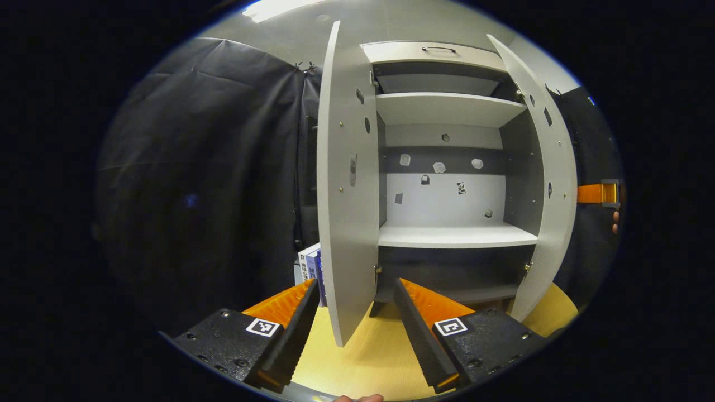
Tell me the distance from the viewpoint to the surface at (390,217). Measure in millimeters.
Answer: About 703 mm from the camera.
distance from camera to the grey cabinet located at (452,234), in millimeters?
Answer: Close to 456 mm.
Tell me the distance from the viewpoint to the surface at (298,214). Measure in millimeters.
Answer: I'd estimate 844 mm.
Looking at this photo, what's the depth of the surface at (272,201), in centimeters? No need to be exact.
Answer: It's 73 cm away.
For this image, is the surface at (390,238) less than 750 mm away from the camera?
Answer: Yes
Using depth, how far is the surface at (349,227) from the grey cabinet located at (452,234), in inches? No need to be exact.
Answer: Best guess: 14 in.
